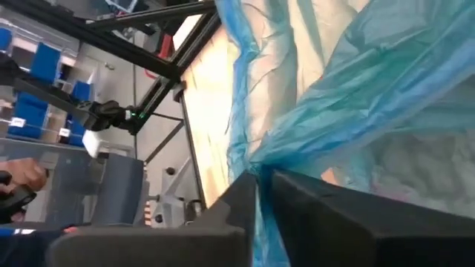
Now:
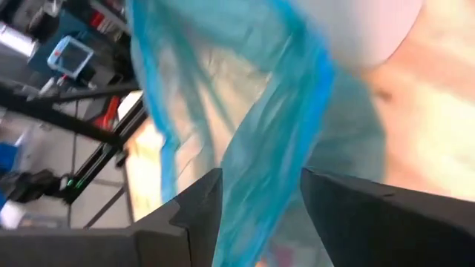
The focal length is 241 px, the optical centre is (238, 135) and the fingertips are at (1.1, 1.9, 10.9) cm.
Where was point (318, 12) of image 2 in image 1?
out of view
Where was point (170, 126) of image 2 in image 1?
[246, 30]
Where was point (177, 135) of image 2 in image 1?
[255, 41]
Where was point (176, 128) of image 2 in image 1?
[253, 32]
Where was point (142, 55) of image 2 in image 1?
out of view
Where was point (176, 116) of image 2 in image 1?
[255, 14]
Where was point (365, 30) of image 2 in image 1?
out of view
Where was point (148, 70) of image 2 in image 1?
out of view
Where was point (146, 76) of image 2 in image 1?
out of view
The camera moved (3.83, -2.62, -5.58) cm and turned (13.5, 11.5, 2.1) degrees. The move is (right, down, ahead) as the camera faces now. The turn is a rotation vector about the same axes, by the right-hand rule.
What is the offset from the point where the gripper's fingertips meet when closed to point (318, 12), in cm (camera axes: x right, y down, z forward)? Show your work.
In image 1: out of view, so can't triangulate
Estimated depth ≈ 29.4 cm
Right of the camera ≈ 10.0 cm
Down from the camera ≈ -15.1 cm
From the fingertips = (right, down, depth) - fingertips = (10.0, -15.1, 29.4) - (1.1, 1.9, 10.9) = (8.9, -17.0, 18.5) cm
Would the fingertips close on that exact spot? no
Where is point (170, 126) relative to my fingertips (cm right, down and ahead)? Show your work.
In image 1: (246, 30)
Lens distortion: small
With the camera's turn undone = (246, 30) rotated by (-13.5, -11.5, -2.1) degrees = (196, 92)
Shift in y = 92 - 126 = -34 px
Pixels from centre = 92 - 135 = -43 px
Depth = (focal length · move down - pixels from centre · move ahead) / shift = (241 · (-2.62) - (-43) · (-5.58)) / (-34) = (-631.42 - 239.94) / (-34) = -871.36 / (-34) = 25.6 cm
Right of the camera = (x - centre x) · depth / focal length = (170 - 238) · 25.6 / 241 = -7.2 cm
Down from the camera = (y - centre y) · depth / focal length = (126 - 135) · 25.6 / 241 = -1.0 cm
From the fingertips = (right, down, depth) - fingertips = (-7.2, -1.0, 25.6) - (1.1, 1.9, 10.9) = (-8.3, -2.9, 14.7) cm
Would the fingertips close on that exact spot? no
